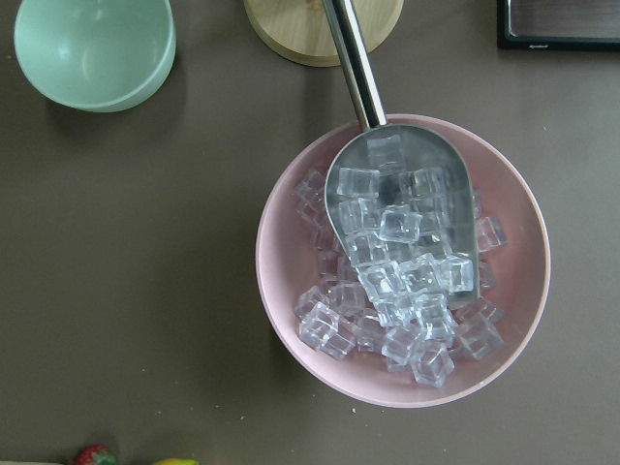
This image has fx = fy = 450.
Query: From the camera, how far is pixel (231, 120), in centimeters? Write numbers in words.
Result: Forty-two centimetres
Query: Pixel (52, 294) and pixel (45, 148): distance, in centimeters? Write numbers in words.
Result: Fourteen centimetres
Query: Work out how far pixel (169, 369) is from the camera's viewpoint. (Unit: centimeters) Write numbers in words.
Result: Forty centimetres
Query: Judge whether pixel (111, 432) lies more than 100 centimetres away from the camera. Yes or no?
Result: No
